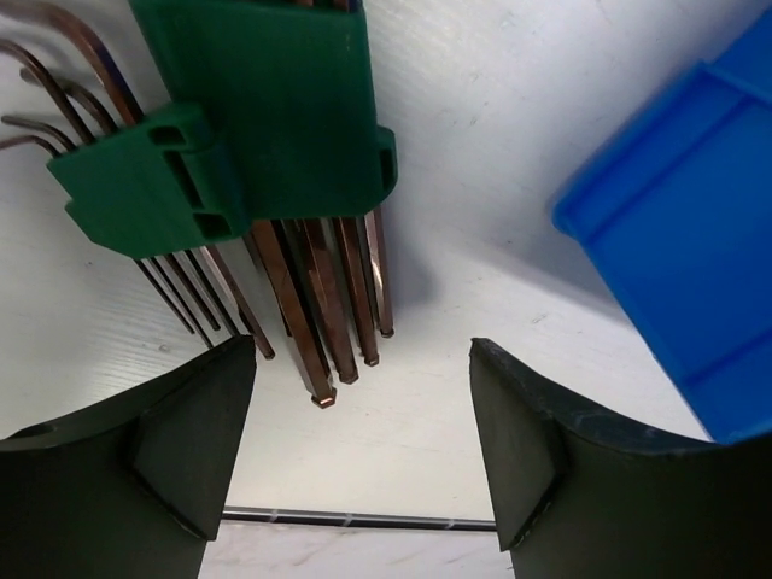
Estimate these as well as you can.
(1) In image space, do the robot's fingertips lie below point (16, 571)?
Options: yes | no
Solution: no
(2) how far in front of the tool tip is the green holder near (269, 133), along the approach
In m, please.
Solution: 0.009 m.
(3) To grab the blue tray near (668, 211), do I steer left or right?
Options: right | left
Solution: right
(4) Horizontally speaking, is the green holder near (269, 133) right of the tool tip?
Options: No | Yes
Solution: No
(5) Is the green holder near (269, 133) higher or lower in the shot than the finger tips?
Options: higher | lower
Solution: higher
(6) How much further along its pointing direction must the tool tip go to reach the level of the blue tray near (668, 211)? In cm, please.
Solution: 0.8 cm.
